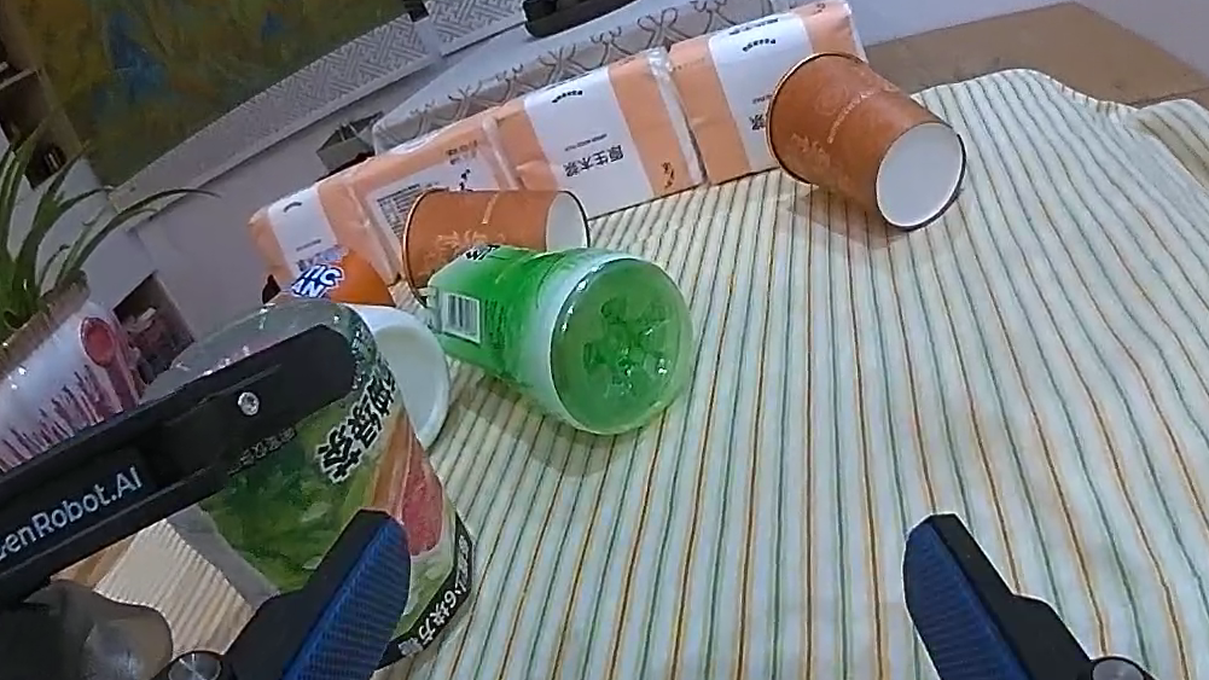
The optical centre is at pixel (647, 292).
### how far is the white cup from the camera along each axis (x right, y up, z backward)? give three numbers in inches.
(-4.1, -0.5, -12.1)

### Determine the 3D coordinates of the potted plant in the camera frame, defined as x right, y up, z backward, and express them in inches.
(-16.4, -1.3, -15.1)

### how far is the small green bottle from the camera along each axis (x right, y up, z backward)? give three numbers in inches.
(-0.9, -0.1, -10.0)

